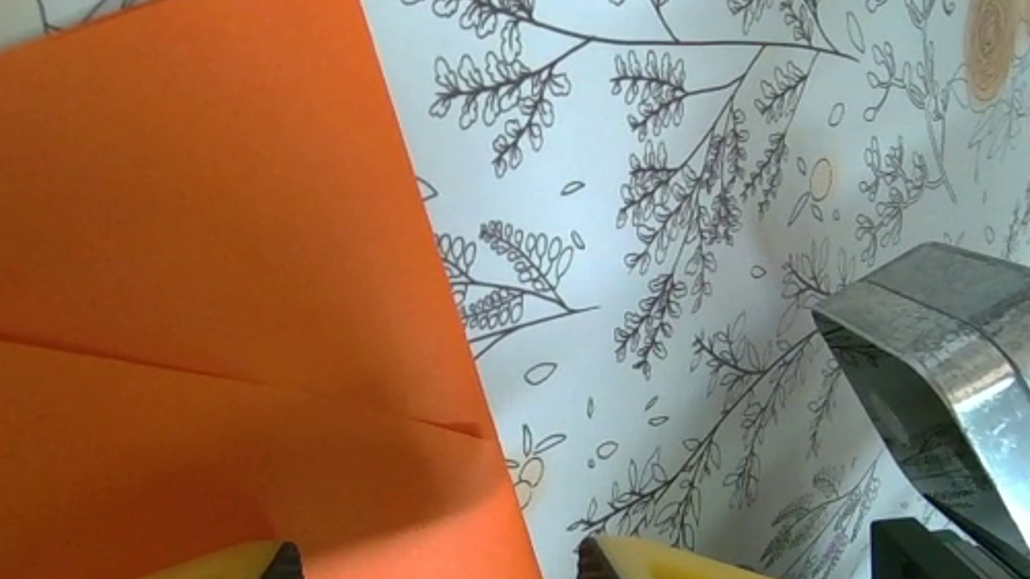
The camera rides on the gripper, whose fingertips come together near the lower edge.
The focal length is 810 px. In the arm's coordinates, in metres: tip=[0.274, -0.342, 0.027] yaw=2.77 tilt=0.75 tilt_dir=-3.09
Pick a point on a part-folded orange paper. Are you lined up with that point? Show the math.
Part-folded orange paper: at (108, 318)
Going straight down, the gripper lands at: (384, 538)
Offset right in the image ≈ -0.032 m
Offset up in the image ≈ 0.034 m
Image right, in the arm's axes = (cos(yaw), sin(yaw)) = (cos(2.77), sin(2.77)) = (-0.932, 0.363)
Image up, in the arm's axes = (-sin(yaw), cos(yaw)) = (-0.363, -0.932)
Move = offset right × image right + offset up × image up = -0.032 × (-0.932, 0.363) + 0.034 × (-0.363, -0.932) = (0.017, -0.043) m
Goal = tip + move = (0.274, -0.342) + (0.017, -0.043) = (0.291, -0.385) m
Distance to move = √(0.017² + (-0.043)²) = 0.046 m
Lined up (within 0.02 m)? 0.046 ≥ 0.02, so no
